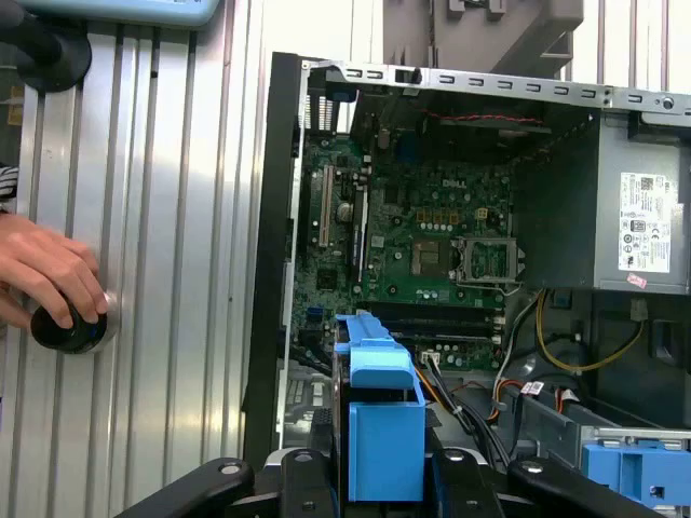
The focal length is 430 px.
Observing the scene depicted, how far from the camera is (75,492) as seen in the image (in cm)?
45.3

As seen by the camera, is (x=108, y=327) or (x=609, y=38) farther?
(x=609, y=38)

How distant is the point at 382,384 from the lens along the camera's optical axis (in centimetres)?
11.8

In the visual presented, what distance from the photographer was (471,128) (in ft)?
1.116

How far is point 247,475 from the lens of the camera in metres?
0.105

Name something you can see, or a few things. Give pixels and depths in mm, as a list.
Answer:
- black knob (63,334): 410 mm

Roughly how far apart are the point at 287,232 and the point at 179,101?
10.83 inches

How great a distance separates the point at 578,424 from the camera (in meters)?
0.327

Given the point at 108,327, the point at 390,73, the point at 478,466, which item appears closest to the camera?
the point at 478,466

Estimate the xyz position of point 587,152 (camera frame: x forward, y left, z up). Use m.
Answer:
(0.350, -0.202, 0.092)

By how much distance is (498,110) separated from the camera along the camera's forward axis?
0.330 meters

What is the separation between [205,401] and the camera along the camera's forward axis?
46.9 cm

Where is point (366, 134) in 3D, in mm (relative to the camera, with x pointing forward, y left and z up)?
(440, -24, 133)

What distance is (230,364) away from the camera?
470 mm

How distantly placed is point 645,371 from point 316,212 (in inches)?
13.91

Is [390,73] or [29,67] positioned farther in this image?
[29,67]

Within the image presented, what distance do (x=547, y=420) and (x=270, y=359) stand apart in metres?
0.249

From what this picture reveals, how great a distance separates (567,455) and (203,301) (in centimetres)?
37.4
